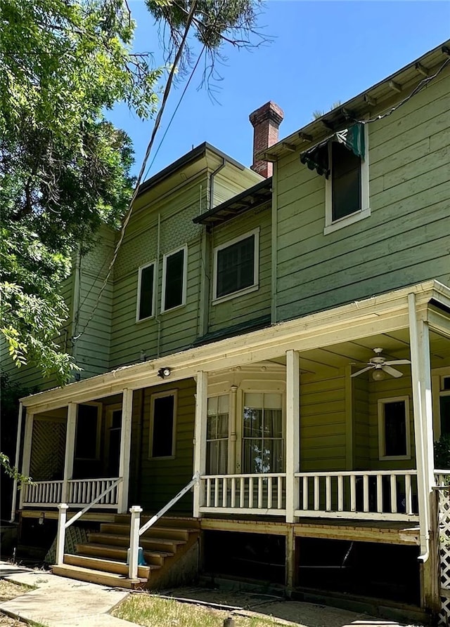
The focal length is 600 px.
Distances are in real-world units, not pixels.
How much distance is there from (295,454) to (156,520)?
270 cm

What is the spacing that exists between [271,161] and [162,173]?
4.00 metres

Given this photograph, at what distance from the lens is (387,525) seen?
724cm

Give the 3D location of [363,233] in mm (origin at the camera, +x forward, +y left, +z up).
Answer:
(9594, -2230, 1287)

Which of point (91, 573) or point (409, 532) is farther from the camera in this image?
point (91, 573)

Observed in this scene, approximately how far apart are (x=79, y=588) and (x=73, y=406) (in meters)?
5.21

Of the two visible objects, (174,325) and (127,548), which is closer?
(127,548)

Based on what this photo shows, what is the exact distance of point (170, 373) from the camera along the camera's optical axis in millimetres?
10398

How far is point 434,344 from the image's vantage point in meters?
8.21

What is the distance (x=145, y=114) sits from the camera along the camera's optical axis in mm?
10586

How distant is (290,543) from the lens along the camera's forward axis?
25.1 ft

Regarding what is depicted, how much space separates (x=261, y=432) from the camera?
10625 mm

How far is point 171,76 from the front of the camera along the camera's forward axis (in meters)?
7.39

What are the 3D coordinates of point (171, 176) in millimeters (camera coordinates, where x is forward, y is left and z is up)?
(14609, 1315, 3353)

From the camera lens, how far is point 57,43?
27.2 feet

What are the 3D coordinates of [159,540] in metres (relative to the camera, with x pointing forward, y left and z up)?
(8.96, 0.98, -3.41)

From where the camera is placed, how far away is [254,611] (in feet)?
21.8

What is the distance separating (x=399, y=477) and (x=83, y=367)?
934 centimetres

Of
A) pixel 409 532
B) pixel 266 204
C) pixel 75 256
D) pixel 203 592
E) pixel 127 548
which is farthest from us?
pixel 75 256

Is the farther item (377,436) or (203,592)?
(377,436)

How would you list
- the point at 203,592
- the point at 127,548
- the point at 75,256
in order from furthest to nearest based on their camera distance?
1. the point at 75,256
2. the point at 127,548
3. the point at 203,592

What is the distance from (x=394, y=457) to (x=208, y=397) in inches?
149

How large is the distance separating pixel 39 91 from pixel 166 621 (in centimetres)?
746
